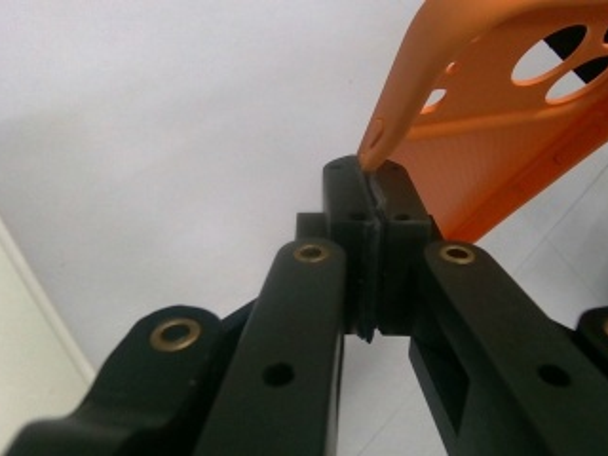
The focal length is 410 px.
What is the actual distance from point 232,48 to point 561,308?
0.327 m

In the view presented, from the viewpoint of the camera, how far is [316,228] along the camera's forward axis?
3.90 inches

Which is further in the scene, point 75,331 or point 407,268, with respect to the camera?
point 75,331

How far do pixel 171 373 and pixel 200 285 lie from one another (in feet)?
0.594

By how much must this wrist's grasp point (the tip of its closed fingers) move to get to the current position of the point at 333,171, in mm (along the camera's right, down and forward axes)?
(-4, -11, 6)

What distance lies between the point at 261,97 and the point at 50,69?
0.431 feet

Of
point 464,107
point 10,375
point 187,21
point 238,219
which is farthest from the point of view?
point 187,21

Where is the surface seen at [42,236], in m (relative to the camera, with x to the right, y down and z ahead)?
(-0.134, 0.004, 0.220)

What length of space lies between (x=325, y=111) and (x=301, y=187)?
0.076 meters

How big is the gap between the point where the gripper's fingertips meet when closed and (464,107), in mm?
44

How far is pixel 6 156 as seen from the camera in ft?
0.761

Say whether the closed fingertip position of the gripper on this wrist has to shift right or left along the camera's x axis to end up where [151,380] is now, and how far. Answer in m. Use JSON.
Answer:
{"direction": "left", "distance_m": 0.033}

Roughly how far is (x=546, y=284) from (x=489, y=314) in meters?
0.306

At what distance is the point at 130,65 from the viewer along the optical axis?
0.282m

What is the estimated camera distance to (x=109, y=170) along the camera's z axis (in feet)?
0.808

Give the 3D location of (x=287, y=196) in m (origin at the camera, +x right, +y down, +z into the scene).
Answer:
(-0.010, -0.021, 0.277)

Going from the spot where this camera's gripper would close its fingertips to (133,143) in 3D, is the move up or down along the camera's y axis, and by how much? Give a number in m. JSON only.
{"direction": "up", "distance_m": 0.047}

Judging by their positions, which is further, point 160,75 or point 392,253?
point 160,75

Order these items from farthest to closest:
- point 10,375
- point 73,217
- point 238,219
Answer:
1. point 238,219
2. point 73,217
3. point 10,375

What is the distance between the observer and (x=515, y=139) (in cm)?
13.5

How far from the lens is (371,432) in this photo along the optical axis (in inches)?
8.97

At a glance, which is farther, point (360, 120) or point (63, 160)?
point (360, 120)

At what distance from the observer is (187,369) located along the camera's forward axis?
2.30 inches

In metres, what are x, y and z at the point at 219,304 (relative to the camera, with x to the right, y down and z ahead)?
(-0.046, 0.043, 0.232)

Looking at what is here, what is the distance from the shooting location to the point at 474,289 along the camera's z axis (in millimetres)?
68

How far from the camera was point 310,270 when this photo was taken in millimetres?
76

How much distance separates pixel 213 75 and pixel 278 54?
6.0cm
